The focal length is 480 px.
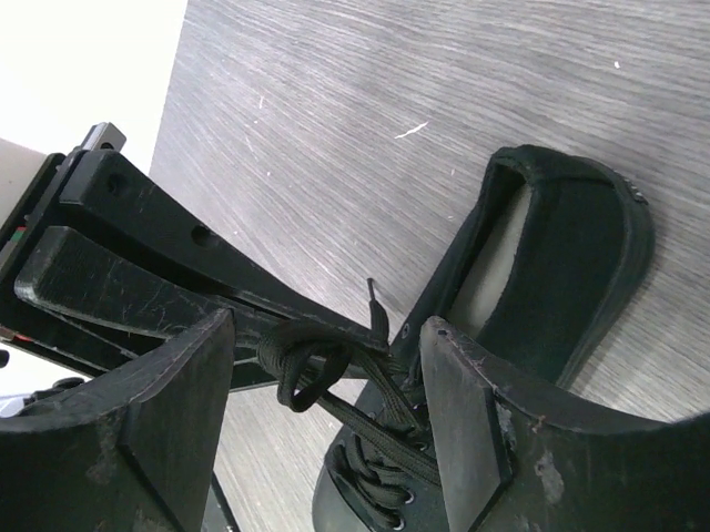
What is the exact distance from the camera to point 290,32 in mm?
386

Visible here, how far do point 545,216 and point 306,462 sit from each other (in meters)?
0.275

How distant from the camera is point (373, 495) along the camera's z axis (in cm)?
23.4

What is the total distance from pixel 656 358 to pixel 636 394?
16 mm

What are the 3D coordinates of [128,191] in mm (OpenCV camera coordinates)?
(-72, -24, 150)

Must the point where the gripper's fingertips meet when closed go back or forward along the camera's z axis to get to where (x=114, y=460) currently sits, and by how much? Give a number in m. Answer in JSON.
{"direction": "back", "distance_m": 0.082}

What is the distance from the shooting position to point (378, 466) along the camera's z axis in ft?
0.745

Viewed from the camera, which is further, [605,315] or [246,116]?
[246,116]

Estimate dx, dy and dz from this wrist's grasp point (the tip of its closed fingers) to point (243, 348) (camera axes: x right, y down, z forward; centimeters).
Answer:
(-3.2, 1.3, 2.5)

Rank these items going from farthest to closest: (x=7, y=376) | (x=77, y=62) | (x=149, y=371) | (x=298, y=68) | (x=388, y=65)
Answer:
(x=7, y=376) → (x=77, y=62) → (x=298, y=68) → (x=388, y=65) → (x=149, y=371)

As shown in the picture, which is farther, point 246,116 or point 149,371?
point 246,116

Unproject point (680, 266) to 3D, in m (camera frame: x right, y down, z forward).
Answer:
(0.122, 0.000, 0.183)

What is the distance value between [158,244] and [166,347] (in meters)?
0.055

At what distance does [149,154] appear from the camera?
635 mm

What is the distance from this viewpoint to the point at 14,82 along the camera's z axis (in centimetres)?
56.6

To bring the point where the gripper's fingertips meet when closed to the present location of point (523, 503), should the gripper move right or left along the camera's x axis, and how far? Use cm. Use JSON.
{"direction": "right", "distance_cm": 3.4}

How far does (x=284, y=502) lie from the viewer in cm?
37.6

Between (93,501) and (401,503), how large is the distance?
19.4 cm

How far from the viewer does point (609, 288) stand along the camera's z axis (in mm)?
176

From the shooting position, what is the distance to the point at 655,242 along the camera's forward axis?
0.617 feet

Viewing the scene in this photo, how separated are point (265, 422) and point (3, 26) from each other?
21.31 inches

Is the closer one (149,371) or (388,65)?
(149,371)

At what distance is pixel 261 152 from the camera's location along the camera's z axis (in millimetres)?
414

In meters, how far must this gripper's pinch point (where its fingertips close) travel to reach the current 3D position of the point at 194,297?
0.045

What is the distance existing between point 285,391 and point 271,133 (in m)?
0.293

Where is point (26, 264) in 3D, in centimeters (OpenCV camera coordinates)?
(-9.4, -0.1, 13.3)

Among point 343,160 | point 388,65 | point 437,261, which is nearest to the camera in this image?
point 437,261
